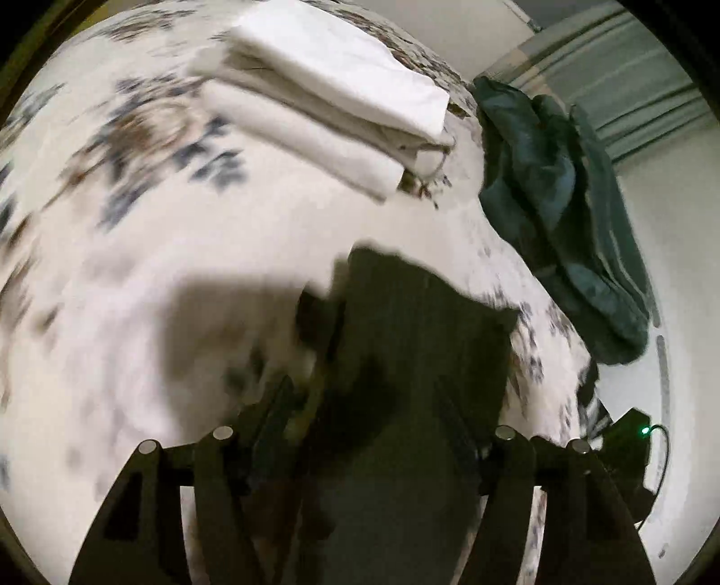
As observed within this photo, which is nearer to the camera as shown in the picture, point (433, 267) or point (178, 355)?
point (178, 355)

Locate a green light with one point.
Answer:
[645,430]

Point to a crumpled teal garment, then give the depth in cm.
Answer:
(553, 197), 36.4 cm

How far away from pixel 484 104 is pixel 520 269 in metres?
0.540

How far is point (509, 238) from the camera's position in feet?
1.519

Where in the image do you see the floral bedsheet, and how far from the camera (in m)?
[135, 270], 0.140 m

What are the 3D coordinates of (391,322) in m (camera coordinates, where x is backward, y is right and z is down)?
(-0.240, 0.025, 0.019)

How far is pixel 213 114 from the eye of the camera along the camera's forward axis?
203mm

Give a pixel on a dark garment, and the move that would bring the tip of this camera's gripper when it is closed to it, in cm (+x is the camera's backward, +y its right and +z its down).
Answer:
(418, 324), offset (-12.7, 5.3, -1.2)

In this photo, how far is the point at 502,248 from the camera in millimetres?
452

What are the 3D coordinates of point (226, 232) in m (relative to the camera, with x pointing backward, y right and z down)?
(-0.189, -0.105, -0.052)

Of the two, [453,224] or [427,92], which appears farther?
[453,224]

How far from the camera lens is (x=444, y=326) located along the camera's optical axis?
0.281m

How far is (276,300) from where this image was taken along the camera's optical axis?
0.201 metres

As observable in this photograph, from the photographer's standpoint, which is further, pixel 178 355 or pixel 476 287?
pixel 476 287

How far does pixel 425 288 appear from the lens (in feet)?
0.931

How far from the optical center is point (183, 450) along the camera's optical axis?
6.4 cm

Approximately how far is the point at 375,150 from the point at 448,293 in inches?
7.01

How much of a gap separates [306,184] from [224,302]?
0.140m

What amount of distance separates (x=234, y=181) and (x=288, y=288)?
0.350 feet

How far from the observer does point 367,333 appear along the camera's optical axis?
223mm
